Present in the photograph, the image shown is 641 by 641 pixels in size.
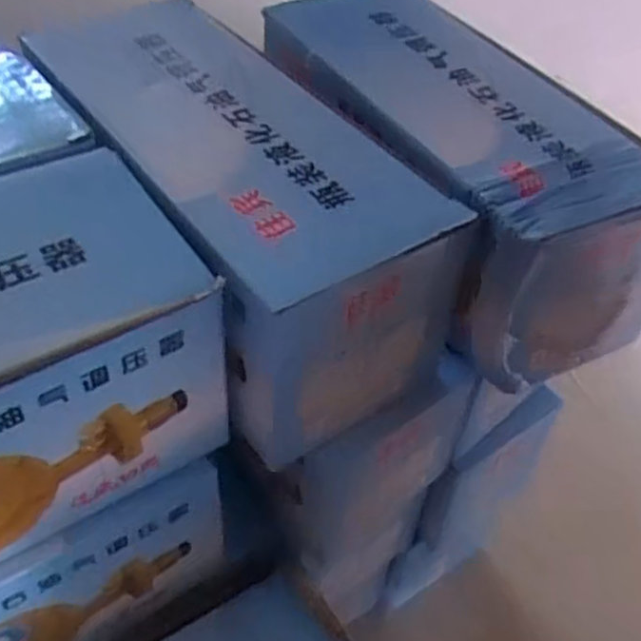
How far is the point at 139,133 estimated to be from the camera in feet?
0.831

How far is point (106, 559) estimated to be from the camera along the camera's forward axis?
0.238 meters

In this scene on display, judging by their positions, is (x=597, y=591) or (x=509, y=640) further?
(x=597, y=591)

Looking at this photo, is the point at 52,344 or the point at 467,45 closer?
the point at 52,344

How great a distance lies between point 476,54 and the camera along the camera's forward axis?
29.5 centimetres

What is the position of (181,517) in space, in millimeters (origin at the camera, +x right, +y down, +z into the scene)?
(-47, 66, 251)

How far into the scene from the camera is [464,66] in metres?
0.288

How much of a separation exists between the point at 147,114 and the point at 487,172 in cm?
11.9

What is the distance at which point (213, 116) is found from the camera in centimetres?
25.6

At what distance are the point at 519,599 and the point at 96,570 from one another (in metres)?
0.299

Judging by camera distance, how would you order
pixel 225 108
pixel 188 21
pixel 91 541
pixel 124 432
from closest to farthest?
pixel 124 432 → pixel 91 541 → pixel 225 108 → pixel 188 21

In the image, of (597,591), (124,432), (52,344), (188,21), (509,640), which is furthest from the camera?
(597,591)

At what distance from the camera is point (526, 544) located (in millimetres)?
485

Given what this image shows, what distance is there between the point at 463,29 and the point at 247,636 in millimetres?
258

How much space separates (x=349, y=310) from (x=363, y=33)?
0.144 m

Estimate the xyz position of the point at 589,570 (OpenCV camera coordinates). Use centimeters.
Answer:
(17.3, 16.0, 47.8)

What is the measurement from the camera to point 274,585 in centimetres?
29.5

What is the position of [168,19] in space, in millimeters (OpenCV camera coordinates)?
(-62, -123, 301)

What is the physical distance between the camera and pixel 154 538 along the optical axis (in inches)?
9.75

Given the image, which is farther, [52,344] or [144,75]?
[144,75]

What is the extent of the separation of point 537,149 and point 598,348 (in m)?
0.083

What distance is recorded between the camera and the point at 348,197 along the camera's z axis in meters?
0.225

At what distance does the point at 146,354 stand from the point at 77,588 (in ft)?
0.311
